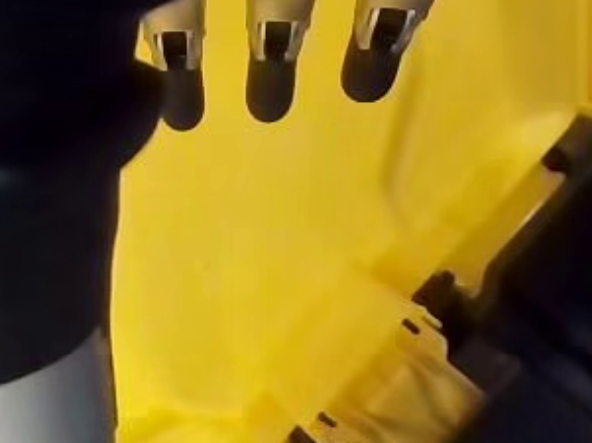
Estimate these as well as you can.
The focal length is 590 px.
Operator: What distance separates pixel (x=482, y=408) from the camera in cm? Round it. Digits only.
Robot: 36
Operator: If I'm looking through this camera, how far away is pixel (x=439, y=119) in cm? Round it. Digits only.
Robot: 29
Operator: Depth reading at pixel (x=233, y=424) in cm? Round it. Digits only.
Robot: 31
